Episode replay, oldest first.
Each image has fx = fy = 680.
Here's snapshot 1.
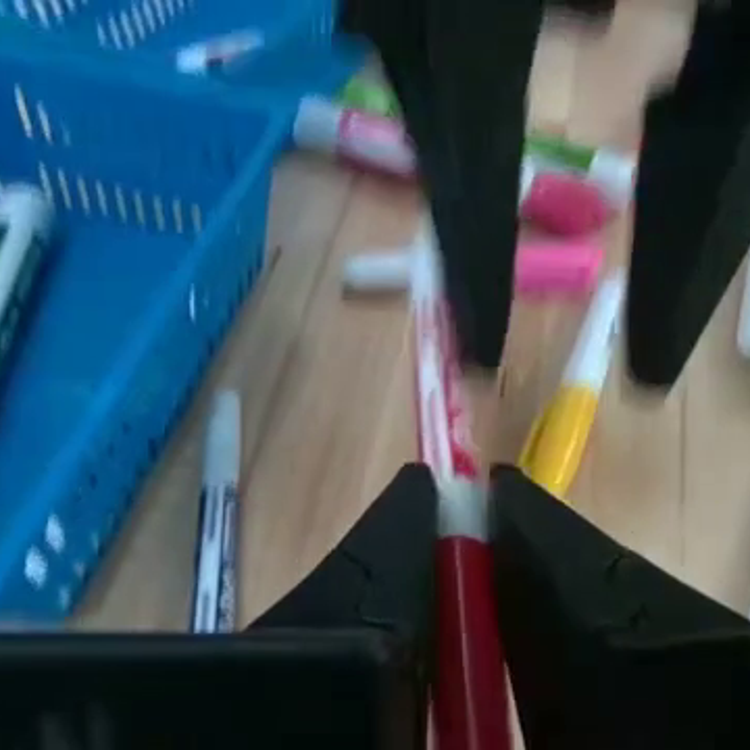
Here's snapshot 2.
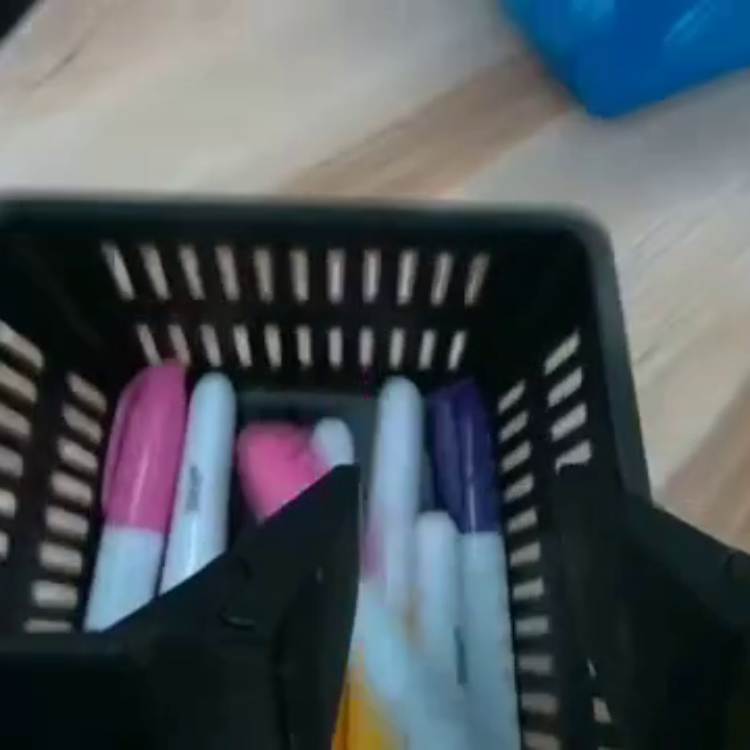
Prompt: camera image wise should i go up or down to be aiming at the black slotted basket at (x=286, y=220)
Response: up

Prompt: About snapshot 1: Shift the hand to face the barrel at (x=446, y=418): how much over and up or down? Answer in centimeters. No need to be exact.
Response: 0 cm to the left; 1 cm up

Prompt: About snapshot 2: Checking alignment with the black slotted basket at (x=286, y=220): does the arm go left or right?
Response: left

